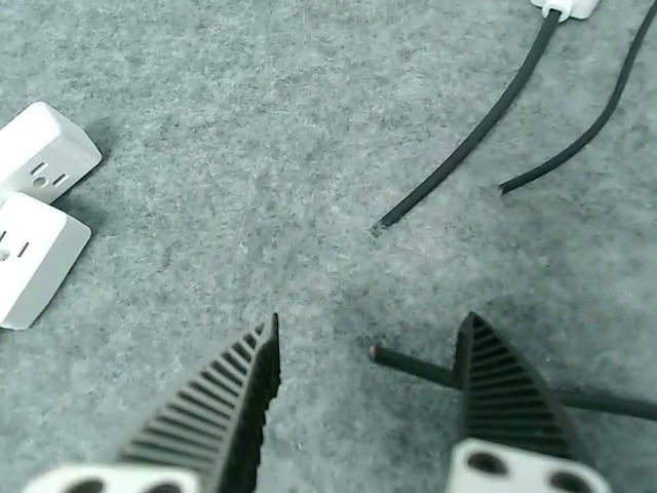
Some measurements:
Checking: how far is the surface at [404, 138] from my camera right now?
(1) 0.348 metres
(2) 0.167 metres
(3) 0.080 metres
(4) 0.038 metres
(2) 0.167 metres
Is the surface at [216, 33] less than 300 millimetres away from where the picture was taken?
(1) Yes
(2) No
(1) Yes
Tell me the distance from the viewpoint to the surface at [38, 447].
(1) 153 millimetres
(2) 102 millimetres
(1) 153 millimetres
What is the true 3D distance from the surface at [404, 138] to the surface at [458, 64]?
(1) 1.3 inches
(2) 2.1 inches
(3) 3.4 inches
(1) 1.3 inches
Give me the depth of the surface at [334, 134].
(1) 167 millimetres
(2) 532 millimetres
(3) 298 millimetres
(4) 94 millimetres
(1) 167 millimetres
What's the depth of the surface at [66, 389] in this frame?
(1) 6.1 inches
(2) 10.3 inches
(1) 6.1 inches
